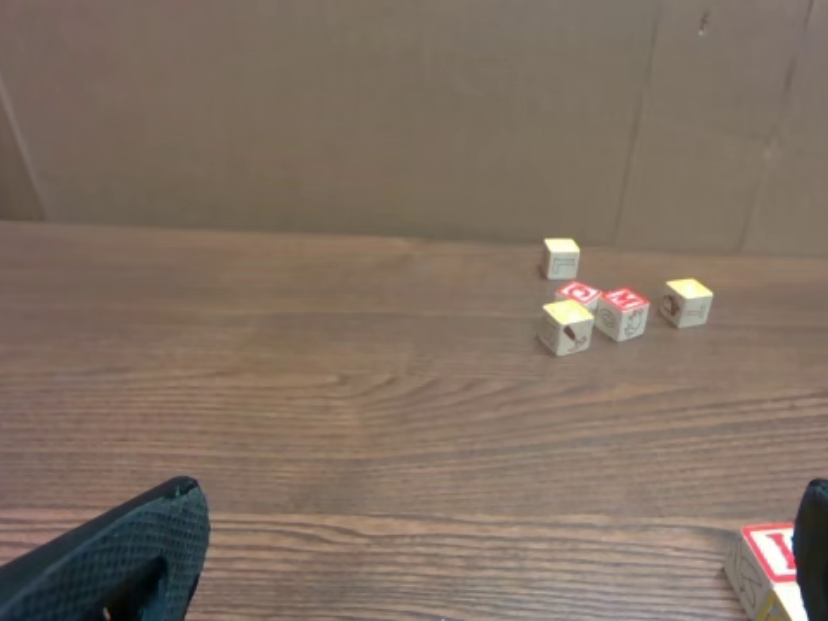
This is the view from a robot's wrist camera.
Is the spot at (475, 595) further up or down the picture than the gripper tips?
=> down
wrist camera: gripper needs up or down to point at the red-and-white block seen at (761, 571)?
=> down
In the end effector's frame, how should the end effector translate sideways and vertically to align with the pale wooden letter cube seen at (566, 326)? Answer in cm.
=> right 5.5cm, down 12.4cm
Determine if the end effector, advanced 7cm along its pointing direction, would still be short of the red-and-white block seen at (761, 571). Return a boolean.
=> true
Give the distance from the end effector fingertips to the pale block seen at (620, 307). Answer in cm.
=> 36.9cm
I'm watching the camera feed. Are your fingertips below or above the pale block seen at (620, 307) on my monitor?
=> below
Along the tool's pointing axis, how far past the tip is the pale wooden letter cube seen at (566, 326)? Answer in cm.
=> 30.5cm
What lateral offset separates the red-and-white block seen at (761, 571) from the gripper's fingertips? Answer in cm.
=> right 12.0cm
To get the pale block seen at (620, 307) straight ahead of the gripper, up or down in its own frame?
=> down
